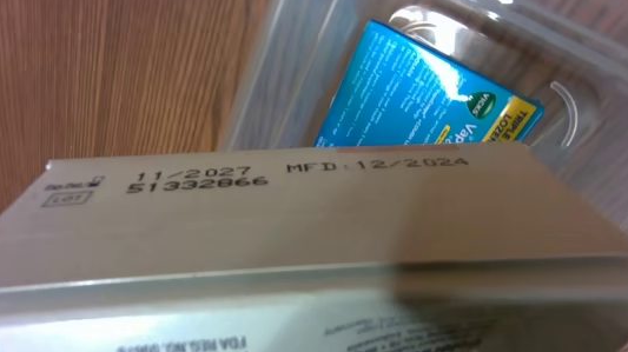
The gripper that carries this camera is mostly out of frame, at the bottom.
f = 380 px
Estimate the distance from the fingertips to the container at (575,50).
Straight-line range from the fingertips to the container at (575,50): 6.7 inches.

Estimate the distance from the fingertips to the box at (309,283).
Straight-line range from the fingertips to the box at (309,283): 1.9 inches.

